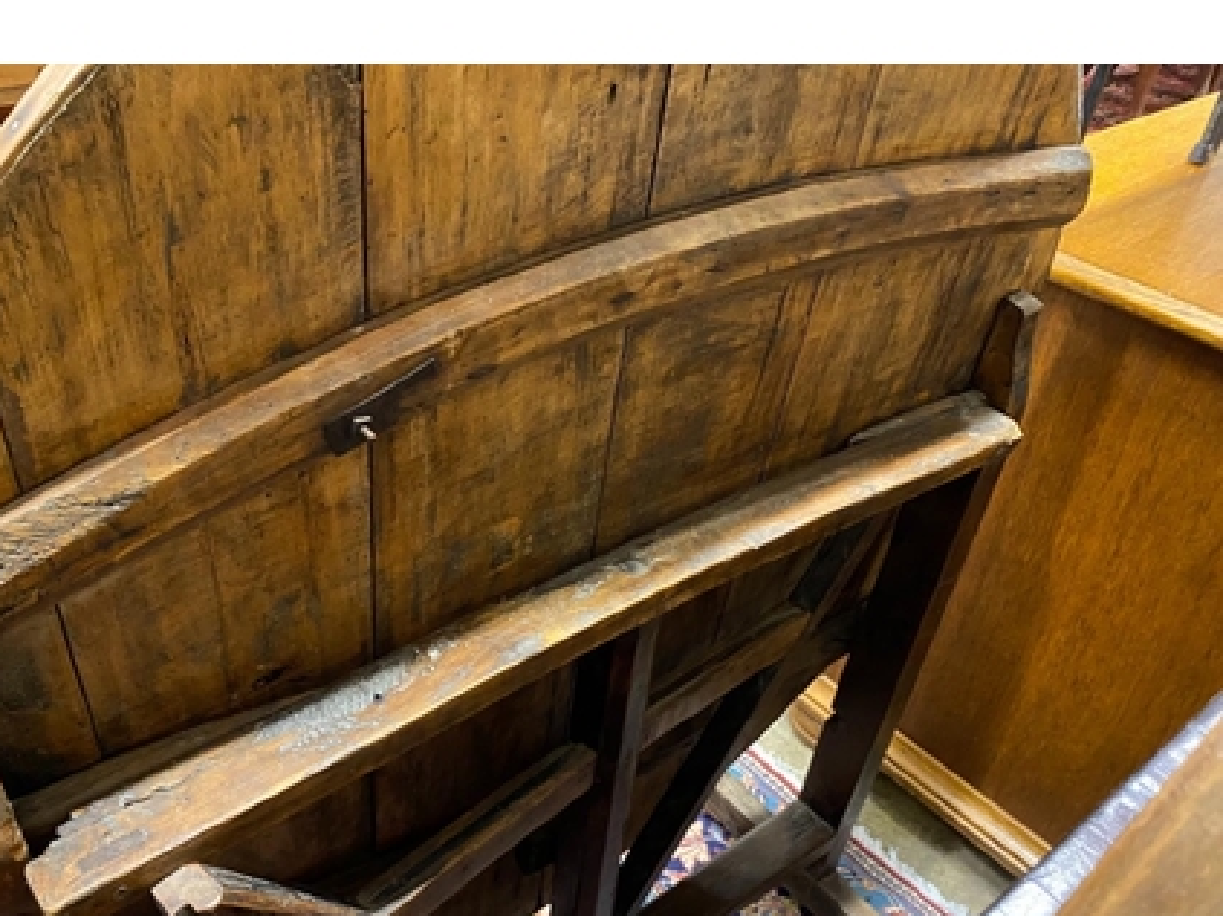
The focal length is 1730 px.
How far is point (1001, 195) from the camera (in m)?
1.523
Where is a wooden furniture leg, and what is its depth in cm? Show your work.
Location: (891, 648)
Endpoints: (831, 859), (961, 478)
Size in pixels = sqrt((961 - 831)^2 + (859 - 478)^2) = 403 px
Physical size: about 49.2 cm
Depth = focal length * physical size / size in pixels = 1730 * 49.2 / 403 = 211.2 cm
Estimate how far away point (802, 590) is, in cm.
195.4
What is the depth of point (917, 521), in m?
1.943
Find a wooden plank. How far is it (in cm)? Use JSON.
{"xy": [380, 359], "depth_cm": 124.6}
